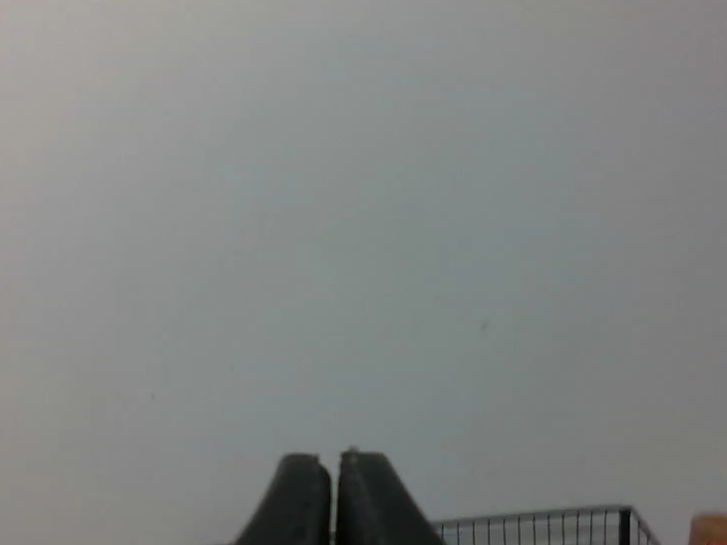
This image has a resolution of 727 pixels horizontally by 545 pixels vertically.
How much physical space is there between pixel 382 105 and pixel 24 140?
23.8cm

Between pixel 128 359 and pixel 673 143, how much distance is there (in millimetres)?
448

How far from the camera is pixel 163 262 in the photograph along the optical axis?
1.930 ft

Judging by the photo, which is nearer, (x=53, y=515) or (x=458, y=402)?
(x=53, y=515)

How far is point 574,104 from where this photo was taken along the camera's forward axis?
68.5 cm

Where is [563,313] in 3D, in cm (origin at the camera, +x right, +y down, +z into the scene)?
(15.6, 3.2, 71.1)

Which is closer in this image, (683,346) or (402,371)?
(402,371)

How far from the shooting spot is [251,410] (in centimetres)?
62.8

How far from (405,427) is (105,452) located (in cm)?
22.1

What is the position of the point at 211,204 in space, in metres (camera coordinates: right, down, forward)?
(-0.101, -0.045, 0.594)

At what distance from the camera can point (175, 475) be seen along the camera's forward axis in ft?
2.019

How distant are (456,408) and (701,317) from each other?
0.228 metres

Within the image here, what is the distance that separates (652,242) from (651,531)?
9.70 inches

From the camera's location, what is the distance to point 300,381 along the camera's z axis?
0.638 meters

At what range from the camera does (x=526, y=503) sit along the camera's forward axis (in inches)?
28.73

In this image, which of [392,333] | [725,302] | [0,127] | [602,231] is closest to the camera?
[0,127]

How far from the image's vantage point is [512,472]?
0.719 meters

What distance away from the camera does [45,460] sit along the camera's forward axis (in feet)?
1.905

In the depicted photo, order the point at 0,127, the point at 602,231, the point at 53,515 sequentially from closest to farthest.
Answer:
the point at 0,127 → the point at 53,515 → the point at 602,231

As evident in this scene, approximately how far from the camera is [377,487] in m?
0.103

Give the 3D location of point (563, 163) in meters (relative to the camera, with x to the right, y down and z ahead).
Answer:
(0.150, -0.082, 0.689)

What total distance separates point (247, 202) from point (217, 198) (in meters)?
0.021

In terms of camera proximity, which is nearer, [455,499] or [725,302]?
[455,499]
